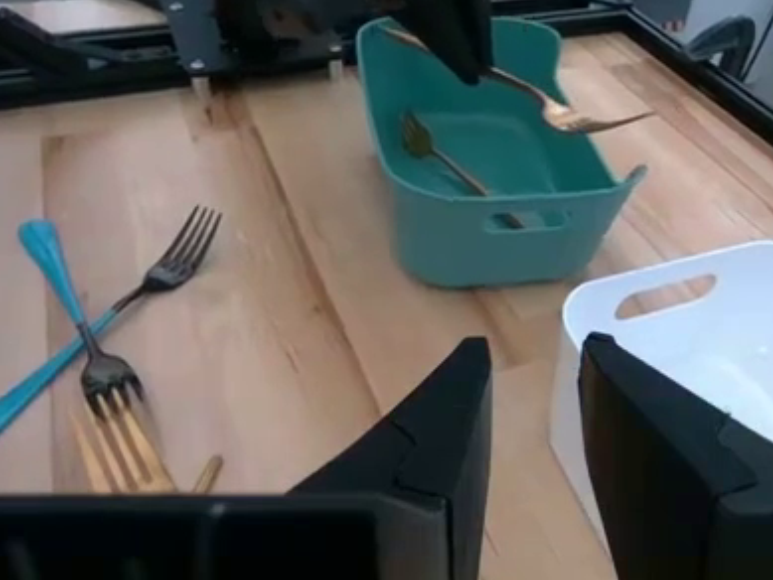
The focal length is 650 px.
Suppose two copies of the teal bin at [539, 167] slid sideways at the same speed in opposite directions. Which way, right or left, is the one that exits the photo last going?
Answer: Left.
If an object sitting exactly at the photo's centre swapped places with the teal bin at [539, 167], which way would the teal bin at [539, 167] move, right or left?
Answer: Left.
